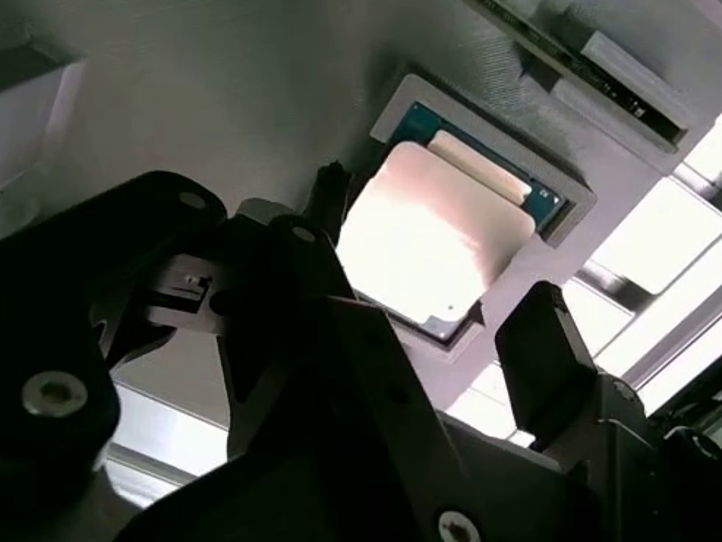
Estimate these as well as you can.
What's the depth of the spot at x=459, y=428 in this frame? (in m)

around 0.086 m

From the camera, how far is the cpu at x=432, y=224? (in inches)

around 5.8 in

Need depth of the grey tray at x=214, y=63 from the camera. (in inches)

around 5.6 in

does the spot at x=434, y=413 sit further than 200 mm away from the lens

no

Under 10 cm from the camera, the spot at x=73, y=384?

yes

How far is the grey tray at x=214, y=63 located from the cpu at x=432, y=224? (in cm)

around 6.6 cm

